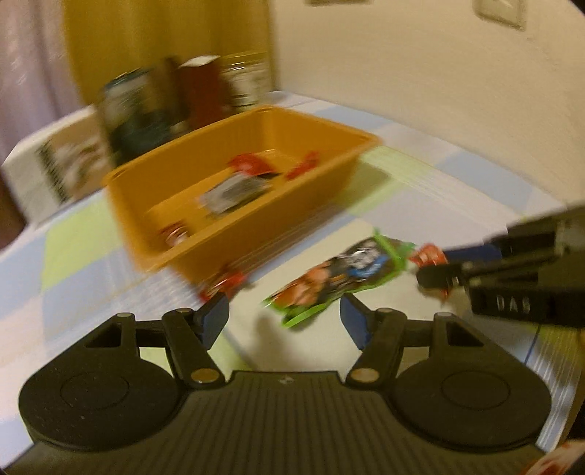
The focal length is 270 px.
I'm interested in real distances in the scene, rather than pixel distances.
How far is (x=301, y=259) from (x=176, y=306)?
119mm

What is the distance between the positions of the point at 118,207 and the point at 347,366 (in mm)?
236

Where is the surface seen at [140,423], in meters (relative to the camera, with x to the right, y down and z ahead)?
(-0.030, 0.040, 0.040)

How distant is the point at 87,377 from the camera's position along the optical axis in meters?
0.05

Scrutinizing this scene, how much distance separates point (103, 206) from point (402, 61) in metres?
0.57

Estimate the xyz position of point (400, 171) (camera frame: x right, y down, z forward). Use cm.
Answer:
(15.8, -8.2, 34.6)

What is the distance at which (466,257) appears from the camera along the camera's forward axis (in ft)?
0.55

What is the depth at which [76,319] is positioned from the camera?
0.20 metres

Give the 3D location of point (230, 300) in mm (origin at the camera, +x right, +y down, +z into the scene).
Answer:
(-46, 57, 218)

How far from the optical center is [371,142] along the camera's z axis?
0.890 ft

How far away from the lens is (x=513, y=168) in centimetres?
33.4

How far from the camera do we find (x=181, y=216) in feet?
1.01

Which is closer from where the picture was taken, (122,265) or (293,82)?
(122,265)

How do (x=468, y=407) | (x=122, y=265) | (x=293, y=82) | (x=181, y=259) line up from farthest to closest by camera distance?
1. (x=293, y=82)
2. (x=122, y=265)
3. (x=181, y=259)
4. (x=468, y=407)

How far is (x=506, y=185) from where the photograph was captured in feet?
1.01

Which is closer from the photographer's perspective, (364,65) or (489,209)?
(489,209)

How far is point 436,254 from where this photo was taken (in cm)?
18.2

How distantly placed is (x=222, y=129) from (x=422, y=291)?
321 millimetres

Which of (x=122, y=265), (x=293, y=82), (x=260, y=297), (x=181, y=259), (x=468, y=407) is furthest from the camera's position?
(x=293, y=82)

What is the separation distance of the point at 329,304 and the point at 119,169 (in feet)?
0.95

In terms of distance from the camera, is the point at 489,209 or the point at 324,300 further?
the point at 489,209

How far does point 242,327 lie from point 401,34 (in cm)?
52.4

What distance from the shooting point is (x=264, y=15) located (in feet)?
1.80
